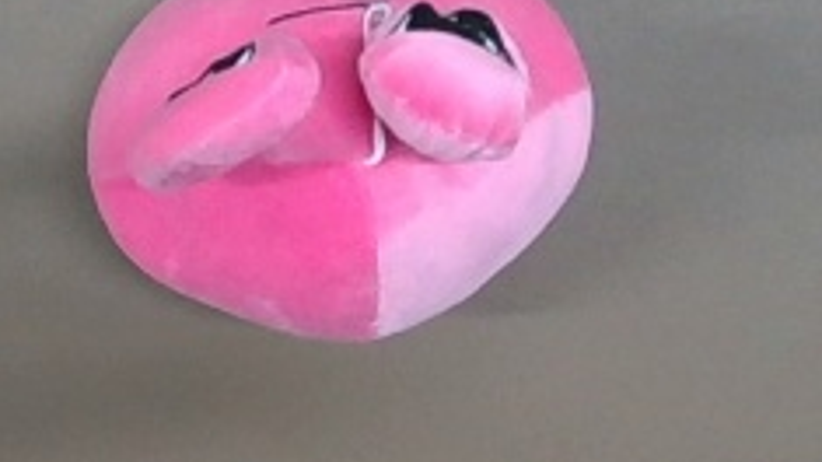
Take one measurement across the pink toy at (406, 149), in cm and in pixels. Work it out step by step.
Real size ≈ 17.5 cm
Edges: (110, 65), (568, 196)
Apparent size = √((568 - 110)² + (196 - 65)²) = 476 px
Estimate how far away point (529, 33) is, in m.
0.473
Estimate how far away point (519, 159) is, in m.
0.456
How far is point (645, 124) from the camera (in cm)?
57.3
